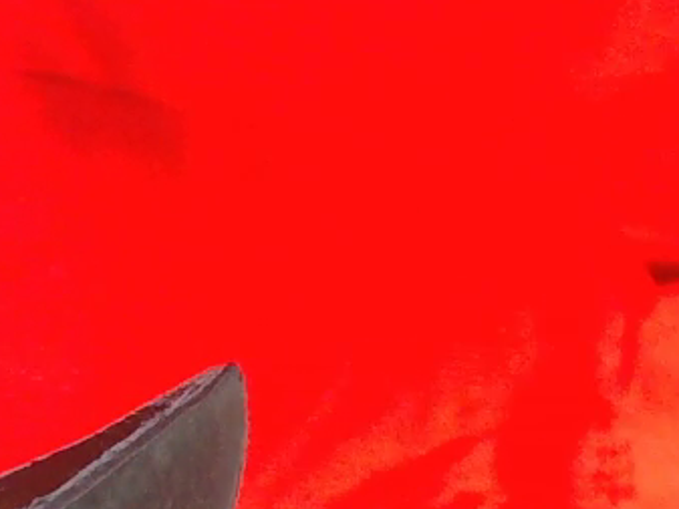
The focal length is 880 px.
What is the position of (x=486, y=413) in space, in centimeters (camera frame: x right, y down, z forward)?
(3.8, 4.0, 21.8)

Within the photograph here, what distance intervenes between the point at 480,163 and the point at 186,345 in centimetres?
7.6

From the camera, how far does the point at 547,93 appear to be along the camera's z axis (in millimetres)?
190

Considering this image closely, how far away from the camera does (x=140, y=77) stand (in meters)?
0.179

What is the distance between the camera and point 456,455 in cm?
22.1

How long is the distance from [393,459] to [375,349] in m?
0.032

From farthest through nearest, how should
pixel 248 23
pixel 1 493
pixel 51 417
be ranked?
1. pixel 51 417
2. pixel 248 23
3. pixel 1 493

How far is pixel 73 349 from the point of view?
0.196m

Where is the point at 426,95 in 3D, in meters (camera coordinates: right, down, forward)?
(0.019, -0.034, 0.188)

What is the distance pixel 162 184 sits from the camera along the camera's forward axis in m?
0.187

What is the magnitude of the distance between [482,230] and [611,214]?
1.29 inches

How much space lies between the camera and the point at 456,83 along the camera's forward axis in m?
0.187

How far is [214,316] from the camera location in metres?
0.198

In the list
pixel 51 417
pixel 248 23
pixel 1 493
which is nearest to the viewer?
pixel 1 493

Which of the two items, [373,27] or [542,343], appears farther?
[542,343]

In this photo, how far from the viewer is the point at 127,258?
0.191m

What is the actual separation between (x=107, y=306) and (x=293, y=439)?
5.2 centimetres

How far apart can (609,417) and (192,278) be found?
0.373ft

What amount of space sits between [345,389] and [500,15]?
93 millimetres

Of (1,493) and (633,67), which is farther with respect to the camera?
(633,67)

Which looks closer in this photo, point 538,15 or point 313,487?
point 538,15

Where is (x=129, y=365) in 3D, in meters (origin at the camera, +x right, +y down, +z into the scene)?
(-0.044, 0.024, 0.199)

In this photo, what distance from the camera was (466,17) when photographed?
0.597ft
